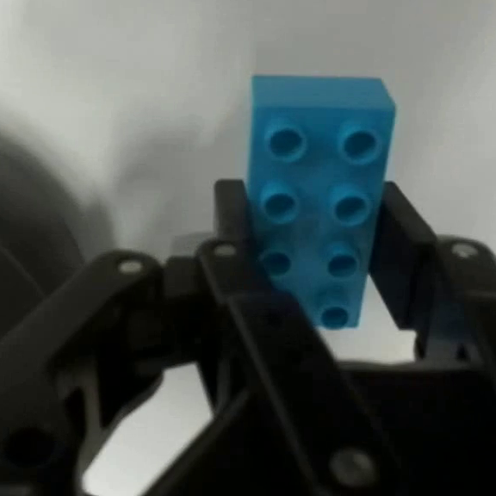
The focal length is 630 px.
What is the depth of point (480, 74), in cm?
17.9
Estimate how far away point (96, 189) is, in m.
0.22
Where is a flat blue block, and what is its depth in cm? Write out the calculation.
Location: (322, 170)
Edge pixels: (246, 197), (379, 205)
Span in pixels = sqrt((379 - 246)**2 + (205 - 197)**2) = 133 px
Actual span ~ 3.2 cm
Depth = focal length * actual span / span in pixels = 630 * 3.2 / 133 = 15.2 cm
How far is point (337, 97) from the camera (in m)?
0.15
